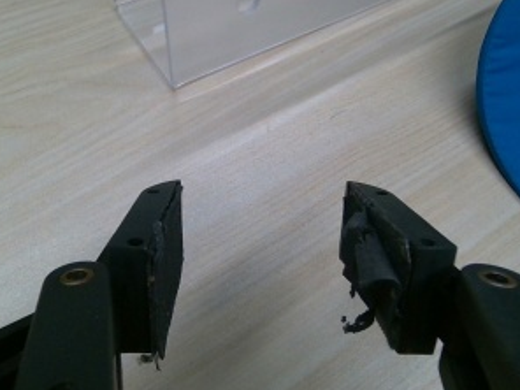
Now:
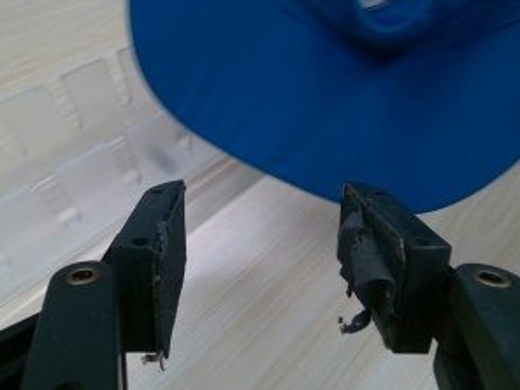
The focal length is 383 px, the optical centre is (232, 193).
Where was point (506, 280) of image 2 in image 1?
on the gripper
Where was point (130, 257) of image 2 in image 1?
on the gripper
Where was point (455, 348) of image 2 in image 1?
on the gripper
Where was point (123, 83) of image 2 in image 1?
out of view
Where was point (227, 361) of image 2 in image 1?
[483, 177]
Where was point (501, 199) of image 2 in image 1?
out of view
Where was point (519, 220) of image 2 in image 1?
out of view
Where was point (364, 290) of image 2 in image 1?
on the gripper
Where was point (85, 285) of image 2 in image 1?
on the gripper
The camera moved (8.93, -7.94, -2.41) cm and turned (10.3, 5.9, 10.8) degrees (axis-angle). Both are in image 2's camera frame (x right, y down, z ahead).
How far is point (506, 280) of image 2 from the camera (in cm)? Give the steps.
In image 1: it moves with the camera, so can't triangulate
Depth ≈ 6.6 cm
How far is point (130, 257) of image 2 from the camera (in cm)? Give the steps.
In image 1: it moves with the camera, so can't triangulate
Depth ≈ 6.7 cm
